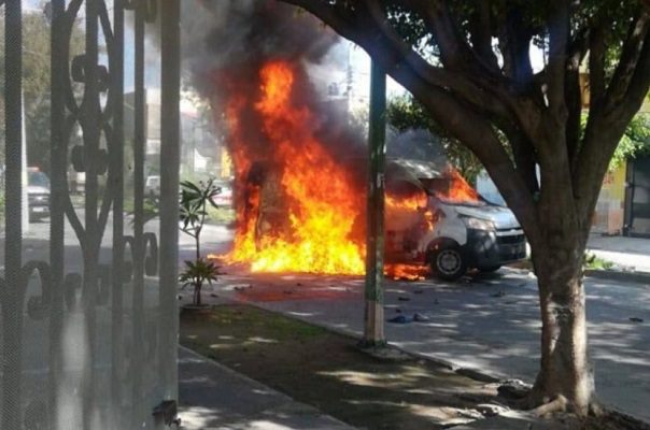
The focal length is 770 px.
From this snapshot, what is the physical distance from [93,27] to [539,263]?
13.5 ft

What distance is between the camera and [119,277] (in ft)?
7.39

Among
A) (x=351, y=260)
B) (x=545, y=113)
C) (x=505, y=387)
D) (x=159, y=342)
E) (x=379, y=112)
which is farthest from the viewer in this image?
(x=351, y=260)

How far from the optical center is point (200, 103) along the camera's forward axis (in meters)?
16.2

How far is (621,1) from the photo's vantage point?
531 centimetres

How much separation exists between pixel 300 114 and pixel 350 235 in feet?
9.38

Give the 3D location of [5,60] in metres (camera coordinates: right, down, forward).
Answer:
(-0.71, -0.34, 1.71)

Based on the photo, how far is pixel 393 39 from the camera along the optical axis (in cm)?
540

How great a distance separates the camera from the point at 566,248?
5.37m

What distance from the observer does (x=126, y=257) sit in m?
2.32

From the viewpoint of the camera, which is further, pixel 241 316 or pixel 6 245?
pixel 241 316

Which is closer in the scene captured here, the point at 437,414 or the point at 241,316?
the point at 437,414

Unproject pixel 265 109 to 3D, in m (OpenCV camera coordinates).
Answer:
(-1.22, -2.16, 15.67)

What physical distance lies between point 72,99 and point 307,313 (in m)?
8.41

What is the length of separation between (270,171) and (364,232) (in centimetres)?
261

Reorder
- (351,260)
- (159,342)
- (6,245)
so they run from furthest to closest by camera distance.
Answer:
(351,260), (159,342), (6,245)

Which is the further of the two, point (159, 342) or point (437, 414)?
point (437, 414)

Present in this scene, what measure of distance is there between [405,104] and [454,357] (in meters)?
9.82

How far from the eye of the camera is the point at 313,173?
1517 cm

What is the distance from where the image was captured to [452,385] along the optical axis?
6.73 metres

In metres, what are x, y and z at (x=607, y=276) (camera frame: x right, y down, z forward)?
(5.42, 1.19, 14.75)

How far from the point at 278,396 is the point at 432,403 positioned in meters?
1.23

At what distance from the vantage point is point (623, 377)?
7184 millimetres
